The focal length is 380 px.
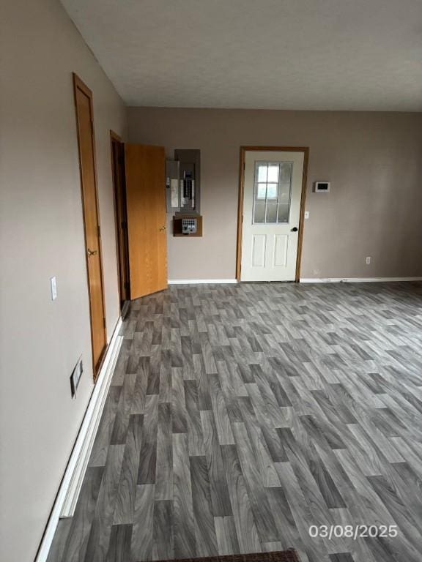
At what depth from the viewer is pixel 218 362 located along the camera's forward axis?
11.5 feet

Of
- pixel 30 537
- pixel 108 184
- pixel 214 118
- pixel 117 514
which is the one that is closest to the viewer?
pixel 30 537

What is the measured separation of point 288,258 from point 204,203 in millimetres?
1642

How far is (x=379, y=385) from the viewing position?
10.3ft

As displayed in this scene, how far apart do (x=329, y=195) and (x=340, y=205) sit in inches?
10.3

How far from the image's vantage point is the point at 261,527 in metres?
1.84

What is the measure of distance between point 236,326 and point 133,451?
7.38ft

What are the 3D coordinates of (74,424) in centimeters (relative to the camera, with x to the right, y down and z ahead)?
(-83, 87, 232)

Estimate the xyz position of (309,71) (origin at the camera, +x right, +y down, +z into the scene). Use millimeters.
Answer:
(946, -2015, 3658)

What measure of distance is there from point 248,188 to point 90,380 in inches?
159

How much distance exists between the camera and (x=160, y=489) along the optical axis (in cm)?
205

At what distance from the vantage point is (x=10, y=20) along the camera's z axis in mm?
1460

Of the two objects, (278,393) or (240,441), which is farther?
(278,393)

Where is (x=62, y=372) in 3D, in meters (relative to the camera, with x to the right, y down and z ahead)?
(-0.82, 0.51, 2.11)

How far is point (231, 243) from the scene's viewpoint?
6066 mm

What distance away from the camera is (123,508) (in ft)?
6.35

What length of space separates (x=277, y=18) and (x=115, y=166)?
2.65m

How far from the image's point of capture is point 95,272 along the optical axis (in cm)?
315

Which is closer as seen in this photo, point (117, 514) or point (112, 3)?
point (117, 514)

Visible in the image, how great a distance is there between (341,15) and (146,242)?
3.51 m

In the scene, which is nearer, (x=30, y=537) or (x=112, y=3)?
(x=30, y=537)

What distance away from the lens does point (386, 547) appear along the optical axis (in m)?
1.74

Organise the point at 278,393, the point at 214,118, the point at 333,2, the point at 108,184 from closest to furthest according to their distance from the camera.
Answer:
the point at 333,2
the point at 278,393
the point at 108,184
the point at 214,118
